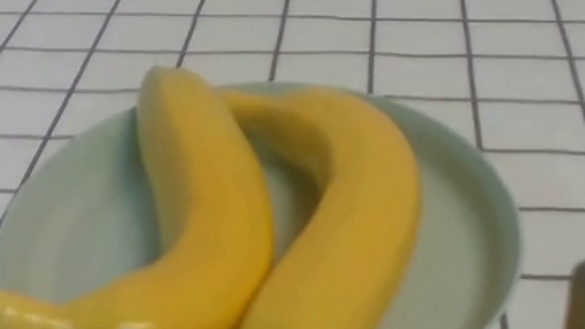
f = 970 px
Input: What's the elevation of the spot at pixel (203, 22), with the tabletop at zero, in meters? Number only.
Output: 0.000
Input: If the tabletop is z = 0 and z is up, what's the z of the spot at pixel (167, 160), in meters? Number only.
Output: 0.038
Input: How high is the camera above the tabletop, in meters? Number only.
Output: 0.257
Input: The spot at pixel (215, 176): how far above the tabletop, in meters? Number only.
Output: 0.045
